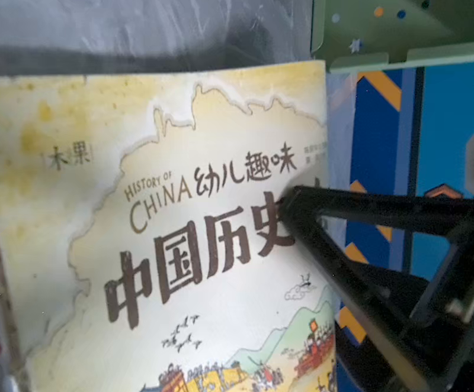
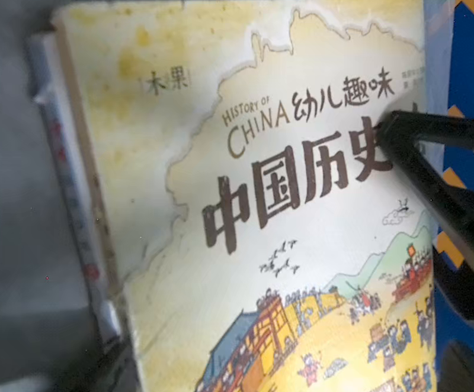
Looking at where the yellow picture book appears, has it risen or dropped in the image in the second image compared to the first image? risen
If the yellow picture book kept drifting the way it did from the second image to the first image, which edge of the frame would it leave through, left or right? left
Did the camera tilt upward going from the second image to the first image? yes
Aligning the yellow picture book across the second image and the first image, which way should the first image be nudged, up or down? up
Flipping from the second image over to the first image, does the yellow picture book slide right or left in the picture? left
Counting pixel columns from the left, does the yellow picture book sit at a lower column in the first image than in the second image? yes
